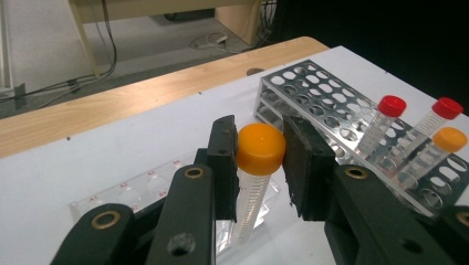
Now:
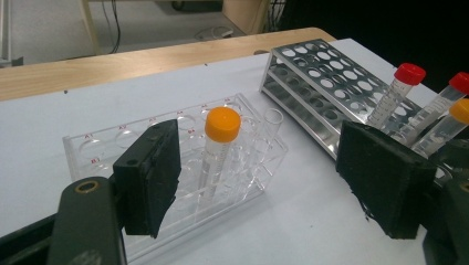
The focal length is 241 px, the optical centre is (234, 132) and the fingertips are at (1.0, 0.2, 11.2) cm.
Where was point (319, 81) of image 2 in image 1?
[308, 108]
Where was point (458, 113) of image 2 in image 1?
[439, 141]
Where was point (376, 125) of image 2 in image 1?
[365, 151]
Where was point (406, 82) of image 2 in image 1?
[388, 115]
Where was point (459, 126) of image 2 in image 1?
[442, 152]
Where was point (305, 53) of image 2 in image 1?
[294, 79]
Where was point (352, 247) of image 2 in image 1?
out of view
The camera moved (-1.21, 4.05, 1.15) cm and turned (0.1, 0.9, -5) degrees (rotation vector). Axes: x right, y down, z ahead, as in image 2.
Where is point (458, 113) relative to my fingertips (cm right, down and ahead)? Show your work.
Same point in image 1: (439, 141)
Lens distortion: small
Without the rotation = (439, 141) rotated by (-0.1, -0.9, 5) degrees = (431, 159)
Parallax in y = 159 − 113 = 46 px
Pixels from centre = 159 − 132 = 27 px
Depth = (focal length × move down − pixels from centre × move ahead) / parallax = (241 × 4.05 − 27 × 1.15) / 46 = (976.05 − 31.05) / 46 = 945 / 46 = 20.5 cm
Right of the camera ≈ 19.3 cm
Down from the camera ≈ -1.7 cm
From the fingertips = (right, down, depth) − fingertips = (19.3, -1.7, 20.5) − (1.0, 0.2, 11.2) = (18.3, -1.9, 9.3) cm
If I closed now, would that point be between the fingertips? no
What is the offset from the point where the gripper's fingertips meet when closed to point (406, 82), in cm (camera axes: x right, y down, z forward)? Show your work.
Same point in image 1: (388, 115)
Lens distortion: small
Without the rotation = (388, 115) rotated by (-0.1, -0.9, 5) degrees = (384, 129)
Parallax in y = 129 − 82 = 47 px
Pixels from centre = 129 − 132 = -3 px
Depth = (focal length × move down − pixels from centre × move ahead) / parallax = (241 × 4.05 − (-3) × 1.15) / 47 = (976.05 − (-3.45)) / 47 = 979.5 / 47 = 20.8 cm
Right of the camera ≈ 15.0 cm
Down from the camera ≈ -4.4 cm
From the fingertips = (right, down, depth) − fingertips = (15.0, -4.4, 20.8) − (1.0, 0.2, 11.2) = (14.0, -4.6, 9.6) cm
If I closed now, would that point be between the fingertips? no
